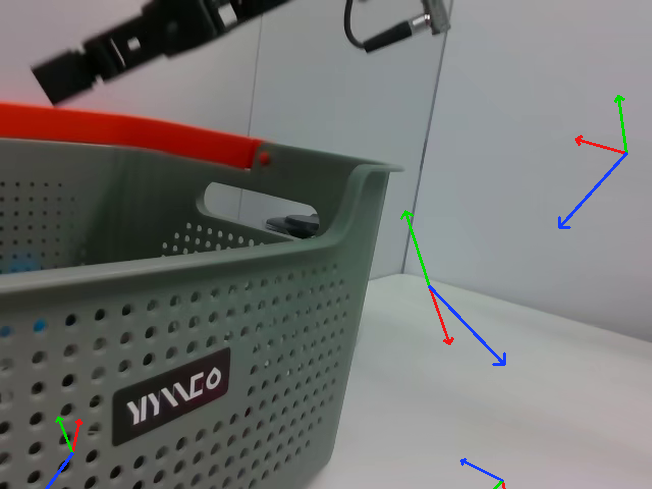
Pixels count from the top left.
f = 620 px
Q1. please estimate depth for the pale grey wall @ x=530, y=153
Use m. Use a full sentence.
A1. The pale grey wall @ x=530, y=153 lies at roughly 0.838 metres from the camera.

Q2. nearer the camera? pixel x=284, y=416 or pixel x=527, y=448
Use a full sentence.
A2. Comparing pixel x=284, y=416 with pixel x=527, y=448, the nearer to the camera is pixel x=284, y=416.

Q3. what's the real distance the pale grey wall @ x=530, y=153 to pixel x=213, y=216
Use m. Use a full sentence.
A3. The straight-line distance between the pale grey wall @ x=530, y=153 and pixel x=213, y=216 is 0.527 metres.

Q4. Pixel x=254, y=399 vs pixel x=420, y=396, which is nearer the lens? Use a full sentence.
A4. In the comparison between pixel x=254, y=399 and pixel x=420, y=396, the closer to the camera is pixel x=254, y=399.

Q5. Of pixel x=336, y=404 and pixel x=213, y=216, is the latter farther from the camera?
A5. Yep.

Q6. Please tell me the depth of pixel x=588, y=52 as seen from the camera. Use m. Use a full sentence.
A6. The distance from the camera to pixel x=588, y=52 comes out to 0.788 metres.

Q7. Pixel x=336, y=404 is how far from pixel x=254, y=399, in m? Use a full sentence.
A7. The vector from pixel x=254, y=399 to pixel x=336, y=404 has a length of 0.094 metres.

